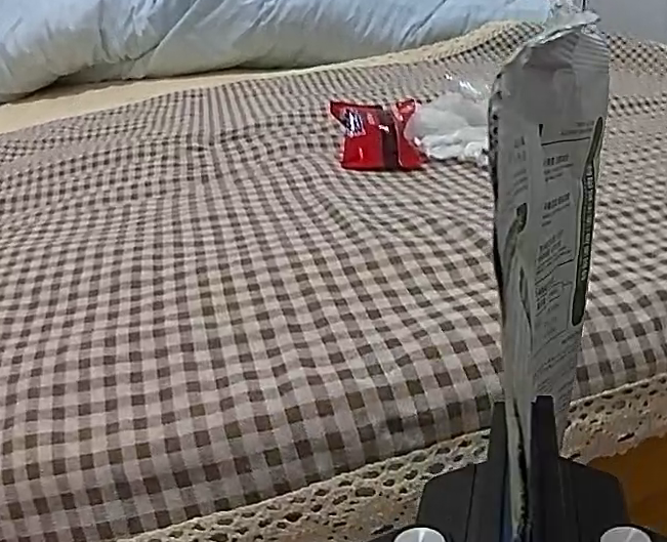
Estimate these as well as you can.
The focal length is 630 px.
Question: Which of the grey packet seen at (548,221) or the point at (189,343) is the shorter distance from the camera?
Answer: The grey packet seen at (548,221), it seems.

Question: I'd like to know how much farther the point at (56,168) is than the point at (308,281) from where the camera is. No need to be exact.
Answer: It's 291 millimetres farther away.

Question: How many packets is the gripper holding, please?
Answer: The gripper is holding one packet.

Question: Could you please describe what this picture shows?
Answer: A black gripper holds a pale printed packet upright in front of a surface covered with a checked cloth, where other items are lying.

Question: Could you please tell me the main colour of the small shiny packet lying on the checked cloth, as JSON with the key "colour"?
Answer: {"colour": "red"}

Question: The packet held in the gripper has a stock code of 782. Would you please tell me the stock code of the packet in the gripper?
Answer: It is 782.

